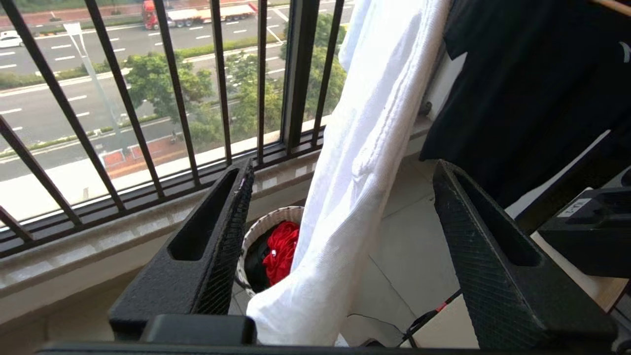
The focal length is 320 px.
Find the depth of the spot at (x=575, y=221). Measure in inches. 10.0 inches
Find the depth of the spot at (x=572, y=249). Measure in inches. 9.6 inches
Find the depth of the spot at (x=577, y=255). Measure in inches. 9.5 inches
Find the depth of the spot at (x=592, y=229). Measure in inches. 9.1 inches
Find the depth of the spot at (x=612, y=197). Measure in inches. 10.7 inches
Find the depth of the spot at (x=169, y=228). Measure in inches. 48.4 inches
